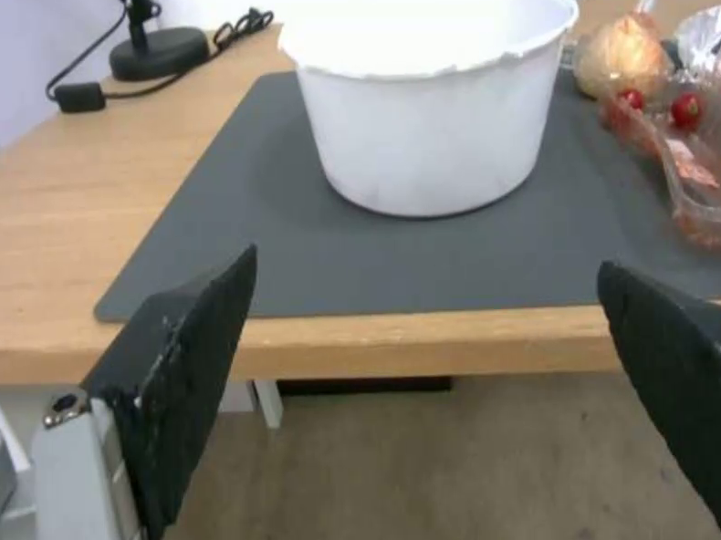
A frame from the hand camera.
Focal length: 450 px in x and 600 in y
Input: Now determine: the point at column 330, row 250 or the bowl at column 428, row 98, which is farther from the camera?
Output: The point at column 330, row 250.
Input: Depth estimate for the point at column 322, row 430, please. Roughly is fine.
Output: 1.20 m.
Input: How far does the camera sit from the point at column 379, row 284? Roughly is fine.
Output: 0.29 m.
Input: Straight-line distance, the point at column 322, row 430 to the point at column 231, row 68? Roughly is fine.
Output: 0.77 m.
Input: how far away is the point at column 585, row 524 from the camera in this shot
Roughly is fine.
Output: 0.92 m.
Input: What's the camera's distance to the point at column 444, row 46? Roughly is fine.
Output: 0.44 m.
Input: Need depth of the point at column 620, row 57 from the camera. Roughly is fine.
Output: 0.40 m.
Input: I'd like the distance from the camera to the point at column 231, row 68. Roughly is fine.
Output: 0.66 m.
